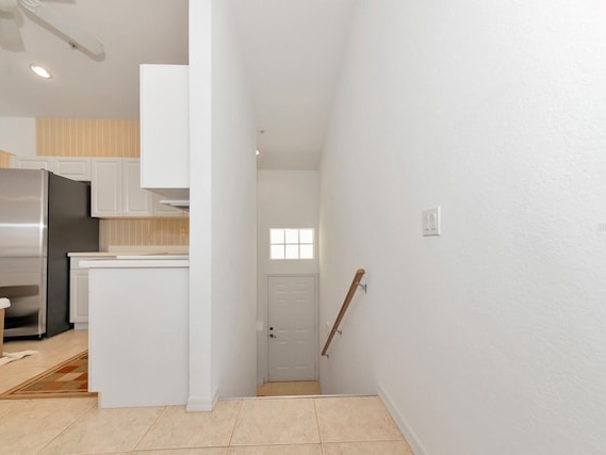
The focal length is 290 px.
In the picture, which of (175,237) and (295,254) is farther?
(295,254)

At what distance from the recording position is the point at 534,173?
0.73 meters

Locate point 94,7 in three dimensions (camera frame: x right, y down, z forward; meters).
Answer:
(-1.95, -2.05, 2.71)

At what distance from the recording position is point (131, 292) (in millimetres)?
1699

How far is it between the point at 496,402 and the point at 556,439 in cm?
18

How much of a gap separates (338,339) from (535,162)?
3.09 meters

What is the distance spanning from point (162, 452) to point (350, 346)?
180 cm

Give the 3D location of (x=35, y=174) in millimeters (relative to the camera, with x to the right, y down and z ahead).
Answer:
(-2891, -575, 3122)

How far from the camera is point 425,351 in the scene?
1.28 meters

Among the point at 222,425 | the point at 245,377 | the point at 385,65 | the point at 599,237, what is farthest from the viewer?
the point at 245,377

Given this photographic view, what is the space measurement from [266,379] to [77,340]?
316 centimetres

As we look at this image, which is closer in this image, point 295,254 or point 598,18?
point 598,18

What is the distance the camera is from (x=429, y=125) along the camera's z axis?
1.26 meters

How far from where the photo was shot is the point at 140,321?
5.56 ft

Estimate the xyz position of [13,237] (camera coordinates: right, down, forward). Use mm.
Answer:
(-3051, 102, 3039)

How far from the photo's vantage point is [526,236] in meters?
0.75

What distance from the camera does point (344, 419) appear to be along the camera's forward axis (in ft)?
5.30

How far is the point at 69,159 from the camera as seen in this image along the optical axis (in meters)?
3.97

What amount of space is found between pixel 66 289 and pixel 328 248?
3325 millimetres

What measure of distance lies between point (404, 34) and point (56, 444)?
8.76 ft

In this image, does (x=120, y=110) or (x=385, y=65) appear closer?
(x=385, y=65)

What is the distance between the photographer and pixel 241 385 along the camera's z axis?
268cm

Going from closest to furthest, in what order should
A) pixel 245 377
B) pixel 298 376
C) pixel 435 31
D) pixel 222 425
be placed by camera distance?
pixel 435 31, pixel 222 425, pixel 245 377, pixel 298 376
